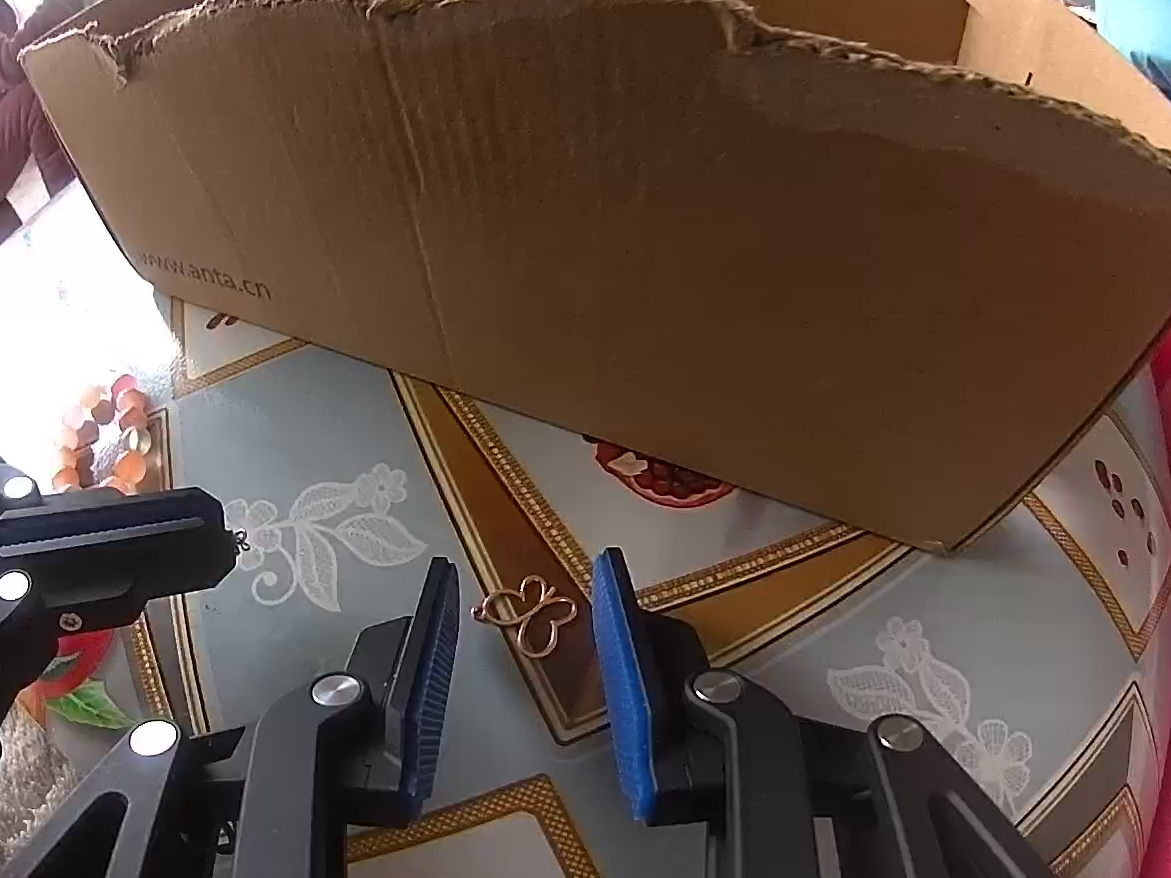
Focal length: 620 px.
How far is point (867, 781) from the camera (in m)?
0.061
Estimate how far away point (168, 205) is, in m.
0.157
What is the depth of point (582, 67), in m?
0.077
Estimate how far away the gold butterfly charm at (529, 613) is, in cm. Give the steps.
Actual size ≈ 1.7 cm
Opposite edges: (499, 590), (558, 636)
Apparent size = sqrt((558 - 499)^2 + (636 - 590)^2) = 75 px
Depth = focal length * actual size / apparent size = 620 * 1.7 / 75 = 14.1 cm
